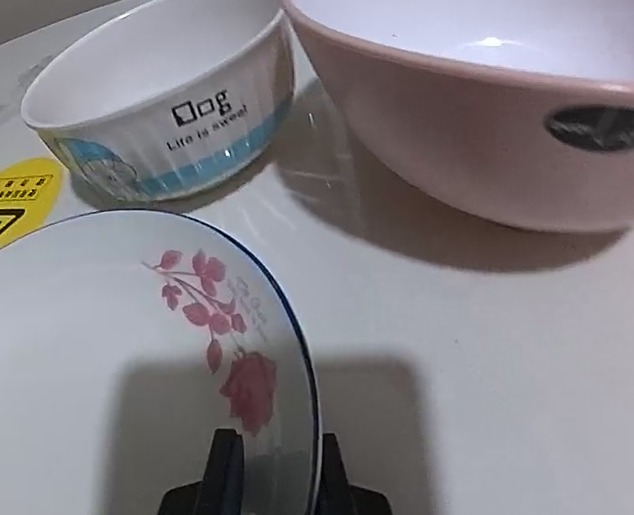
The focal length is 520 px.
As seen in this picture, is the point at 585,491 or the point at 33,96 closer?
the point at 585,491

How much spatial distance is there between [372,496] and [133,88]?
21.7 cm

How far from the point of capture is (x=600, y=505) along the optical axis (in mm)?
104

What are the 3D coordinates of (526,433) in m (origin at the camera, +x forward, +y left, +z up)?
(0.122, -0.056, -0.044)

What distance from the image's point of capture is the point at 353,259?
0.17 meters

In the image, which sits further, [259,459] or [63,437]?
[63,437]

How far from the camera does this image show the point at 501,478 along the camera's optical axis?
115mm

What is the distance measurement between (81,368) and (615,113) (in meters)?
0.17

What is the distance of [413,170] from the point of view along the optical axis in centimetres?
13.6

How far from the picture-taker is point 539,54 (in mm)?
187

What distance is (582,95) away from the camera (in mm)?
80

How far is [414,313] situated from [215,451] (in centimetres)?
7.5

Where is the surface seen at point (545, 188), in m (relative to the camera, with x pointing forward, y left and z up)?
(0.107, -0.051, 0.016)

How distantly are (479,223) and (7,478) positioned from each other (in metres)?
0.18

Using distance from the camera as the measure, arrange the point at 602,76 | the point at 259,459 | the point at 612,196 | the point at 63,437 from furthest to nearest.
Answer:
the point at 602,76
the point at 63,437
the point at 259,459
the point at 612,196

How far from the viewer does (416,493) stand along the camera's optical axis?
11.7 cm

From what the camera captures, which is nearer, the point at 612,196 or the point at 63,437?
the point at 612,196

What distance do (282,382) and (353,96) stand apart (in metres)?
0.07

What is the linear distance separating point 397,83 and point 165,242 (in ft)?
0.31

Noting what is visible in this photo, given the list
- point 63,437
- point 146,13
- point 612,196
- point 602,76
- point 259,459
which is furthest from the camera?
point 146,13

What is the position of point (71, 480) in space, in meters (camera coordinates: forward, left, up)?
(0.135, 0.075, -0.068)

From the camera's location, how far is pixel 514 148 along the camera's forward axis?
0.321 ft

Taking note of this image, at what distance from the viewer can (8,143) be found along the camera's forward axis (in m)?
0.30
